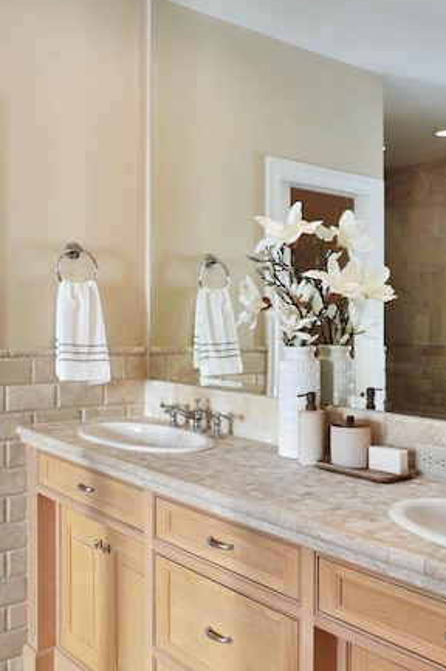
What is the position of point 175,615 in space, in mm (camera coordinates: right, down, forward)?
(-128, 746, 1935)

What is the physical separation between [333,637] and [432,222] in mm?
1108

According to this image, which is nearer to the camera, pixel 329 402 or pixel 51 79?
pixel 329 402

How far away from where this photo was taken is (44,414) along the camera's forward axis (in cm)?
275

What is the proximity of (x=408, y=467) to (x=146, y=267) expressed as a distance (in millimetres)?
1507

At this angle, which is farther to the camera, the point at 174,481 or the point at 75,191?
the point at 75,191

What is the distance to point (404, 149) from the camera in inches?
81.1

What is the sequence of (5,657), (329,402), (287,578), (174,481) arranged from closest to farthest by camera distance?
(287,578)
(174,481)
(329,402)
(5,657)

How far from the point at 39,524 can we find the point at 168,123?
1.65 m

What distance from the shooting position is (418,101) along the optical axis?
2.05 m

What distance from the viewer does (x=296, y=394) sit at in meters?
2.21

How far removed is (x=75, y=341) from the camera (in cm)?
268

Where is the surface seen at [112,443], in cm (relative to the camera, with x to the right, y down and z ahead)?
(-36, 35, 231)

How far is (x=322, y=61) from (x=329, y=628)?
1710 mm

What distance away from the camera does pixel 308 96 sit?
239 cm

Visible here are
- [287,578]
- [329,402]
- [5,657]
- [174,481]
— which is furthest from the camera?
[5,657]

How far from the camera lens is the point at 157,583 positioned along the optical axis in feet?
6.56

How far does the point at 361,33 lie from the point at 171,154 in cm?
98

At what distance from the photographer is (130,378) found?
9.88 ft

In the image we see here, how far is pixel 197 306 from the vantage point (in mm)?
2809

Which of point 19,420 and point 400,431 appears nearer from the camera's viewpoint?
point 400,431

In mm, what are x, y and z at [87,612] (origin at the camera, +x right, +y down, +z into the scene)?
(-454, 924, 2412)

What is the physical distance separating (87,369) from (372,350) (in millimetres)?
1096
